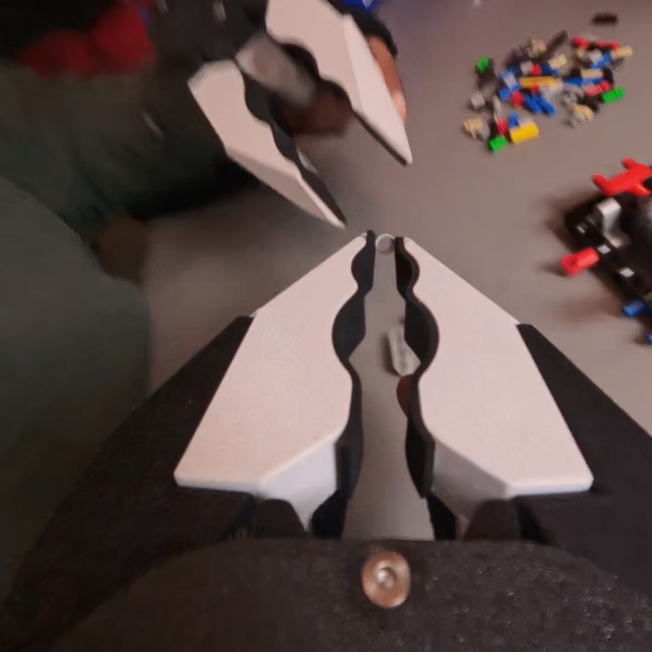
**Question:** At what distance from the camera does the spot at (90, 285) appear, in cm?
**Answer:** 31.0 centimetres

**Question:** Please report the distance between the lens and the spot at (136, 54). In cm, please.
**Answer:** 81.0 centimetres

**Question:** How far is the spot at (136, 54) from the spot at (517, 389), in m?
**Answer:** 0.980 metres

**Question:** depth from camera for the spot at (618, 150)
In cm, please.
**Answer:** 21.0 centimetres

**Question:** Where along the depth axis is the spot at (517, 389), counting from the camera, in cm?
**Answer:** 7.6 centimetres

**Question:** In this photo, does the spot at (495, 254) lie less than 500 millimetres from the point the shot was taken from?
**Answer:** yep

